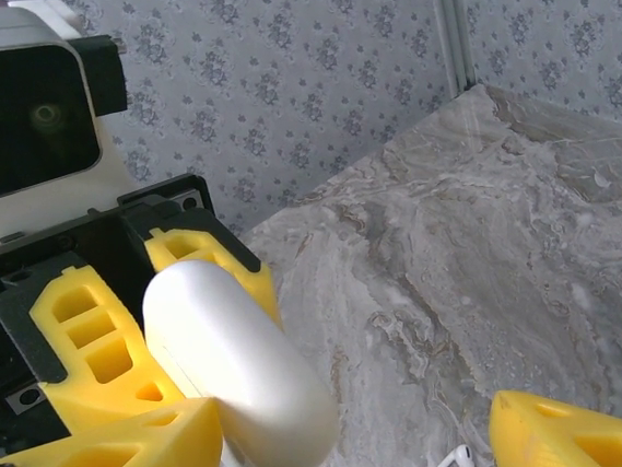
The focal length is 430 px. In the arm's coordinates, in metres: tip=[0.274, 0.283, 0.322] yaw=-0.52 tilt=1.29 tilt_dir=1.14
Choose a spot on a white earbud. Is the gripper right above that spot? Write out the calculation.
White earbud: at (460, 455)
Spot straight below the gripper: below the picture
Gap right in the picture ≈ -0.001 m
Gap up in the picture ≈ 0.103 m
Picture right, in the arm's axes = (cos(yaw), sin(yaw)) = (cos(-0.52), sin(-0.52)) = (0.868, -0.497)
Picture up, in the arm's axes = (-sin(yaw), cos(yaw)) = (0.497, 0.868)
Move = gap right × picture right + gap up × picture up = -0.001 × (0.868, -0.497) + 0.103 × (0.497, 0.868) = (0.050, 0.090) m
Goal = tip + move = (0.274, 0.283) + (0.050, 0.090) = (0.324, 0.373) m
Length of the move = √(0.050² + 0.090²) = 0.103 m
Lined up (within 0.02 m)? 0.103 ≥ 0.02, so no
